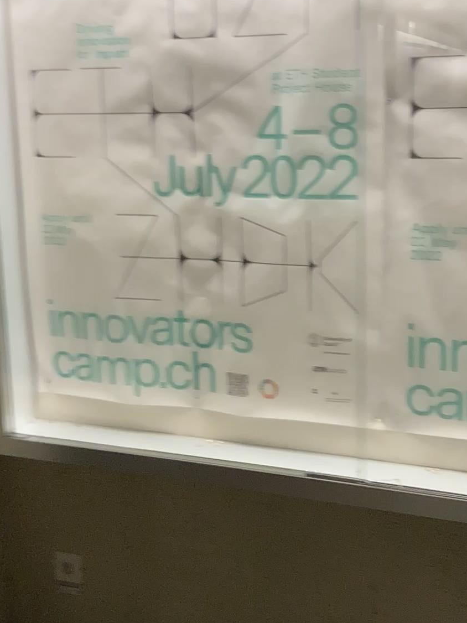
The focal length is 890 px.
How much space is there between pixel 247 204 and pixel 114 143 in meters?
0.37

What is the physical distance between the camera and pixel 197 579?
2311mm

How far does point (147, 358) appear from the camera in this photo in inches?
86.3

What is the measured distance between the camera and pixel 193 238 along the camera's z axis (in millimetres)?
2067

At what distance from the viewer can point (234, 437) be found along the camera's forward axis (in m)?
2.14

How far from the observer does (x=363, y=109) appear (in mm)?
1838

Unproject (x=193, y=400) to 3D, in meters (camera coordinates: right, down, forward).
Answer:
(-0.10, 0.21, 2.17)

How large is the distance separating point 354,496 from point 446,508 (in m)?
0.20

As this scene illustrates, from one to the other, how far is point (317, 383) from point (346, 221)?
0.38m

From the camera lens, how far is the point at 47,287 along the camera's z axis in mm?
2266

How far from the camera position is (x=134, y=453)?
2158mm

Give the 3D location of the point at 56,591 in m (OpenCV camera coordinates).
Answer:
(-0.49, 0.77, 2.52)

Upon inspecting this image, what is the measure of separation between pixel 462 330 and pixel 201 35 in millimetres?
865

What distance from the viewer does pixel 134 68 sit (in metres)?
2.04

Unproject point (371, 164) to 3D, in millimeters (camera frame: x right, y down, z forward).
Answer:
(293, -313, 1855)

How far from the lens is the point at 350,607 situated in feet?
7.03
